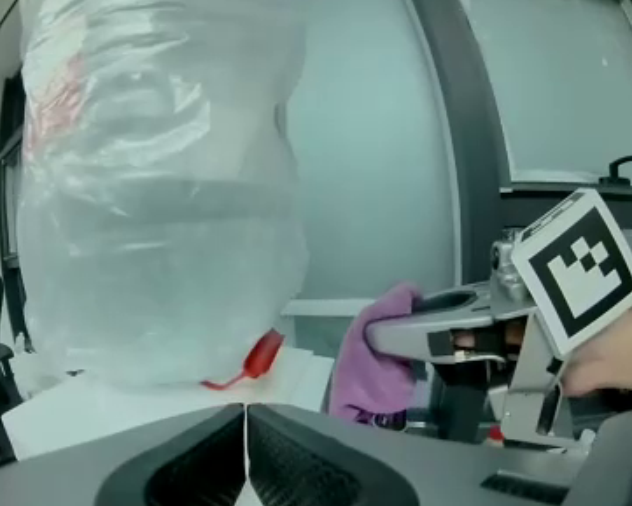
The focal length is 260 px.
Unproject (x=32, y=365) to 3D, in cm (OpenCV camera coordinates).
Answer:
(-159.5, 64.2, 87.4)

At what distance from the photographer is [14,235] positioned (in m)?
1.036

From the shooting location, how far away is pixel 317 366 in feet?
0.964

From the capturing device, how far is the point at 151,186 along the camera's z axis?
0.123 meters

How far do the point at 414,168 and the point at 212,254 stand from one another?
646 mm

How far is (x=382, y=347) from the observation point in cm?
20.7

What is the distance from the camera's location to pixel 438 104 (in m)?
0.641

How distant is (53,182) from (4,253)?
2.113m

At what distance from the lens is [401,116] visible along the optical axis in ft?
2.205

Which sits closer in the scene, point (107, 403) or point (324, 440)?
point (324, 440)

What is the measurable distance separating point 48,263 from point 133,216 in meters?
0.076

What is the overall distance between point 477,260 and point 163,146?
63.8cm

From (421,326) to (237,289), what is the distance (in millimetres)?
131

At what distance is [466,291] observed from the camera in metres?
0.218

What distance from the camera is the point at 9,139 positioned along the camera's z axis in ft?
3.085

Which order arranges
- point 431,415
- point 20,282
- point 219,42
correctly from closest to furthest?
point 219,42, point 431,415, point 20,282

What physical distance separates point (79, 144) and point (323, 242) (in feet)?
2.127

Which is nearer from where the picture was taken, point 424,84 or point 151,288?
point 151,288

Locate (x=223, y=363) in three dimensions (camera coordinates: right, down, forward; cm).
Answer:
(-6.8, 8.5, 18.2)

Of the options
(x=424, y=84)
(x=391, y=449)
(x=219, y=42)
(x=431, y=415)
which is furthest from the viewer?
(x=431, y=415)

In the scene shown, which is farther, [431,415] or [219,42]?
[431,415]

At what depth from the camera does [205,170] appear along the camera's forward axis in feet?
0.465

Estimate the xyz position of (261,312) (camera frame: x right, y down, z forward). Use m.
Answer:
(-0.041, 0.046, 0.198)
